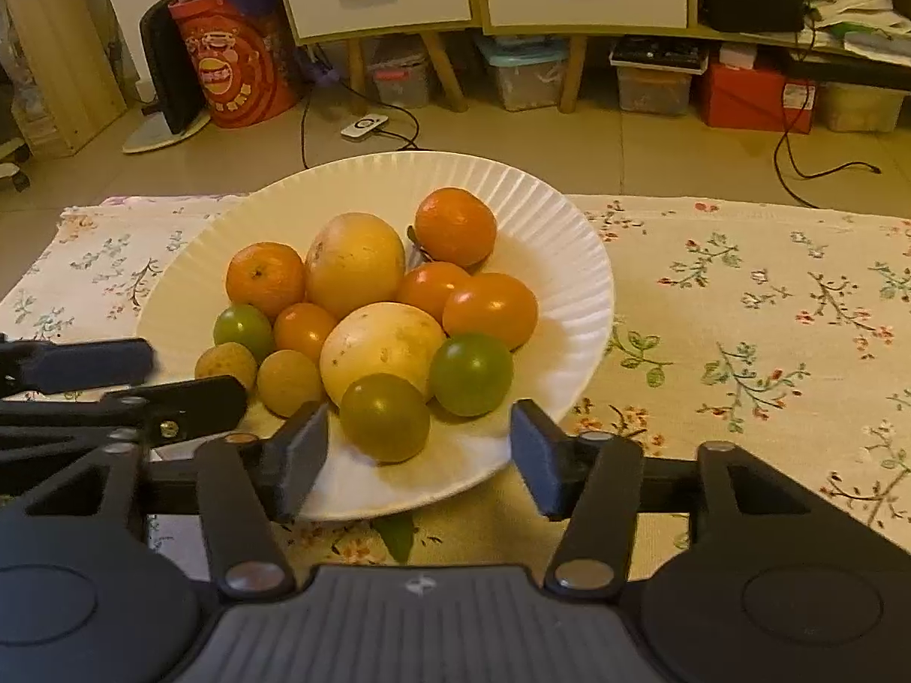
To bring the white ribbed plate at (x=563, y=223) to the yellow-green tomato at (x=384, y=418), should the robot move it toward the left or the right side of the image?

left

Would the yellow-green tomato at (x=384, y=418) be too wide to fit between fingers spread 2 inches apart?

no

In the wrist camera image, which vertical direction is the yellow-green tomato at (x=384, y=418) from the white ribbed plate at (x=563, y=223)? Reply with down or up.

down

